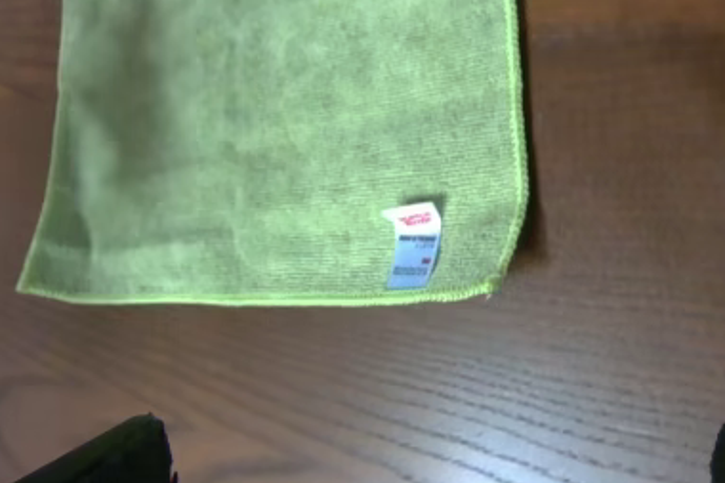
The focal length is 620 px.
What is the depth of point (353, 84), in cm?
26.8
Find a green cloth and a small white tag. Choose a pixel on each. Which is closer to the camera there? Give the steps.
Green cloth: at (290, 69), depth ~ 28.7 cm
Small white tag: at (416, 218), depth ~ 24.8 cm
Depths: 24.8 < 28.7
Closer: small white tag
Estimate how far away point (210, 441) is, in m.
0.303
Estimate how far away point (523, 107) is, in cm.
23.0
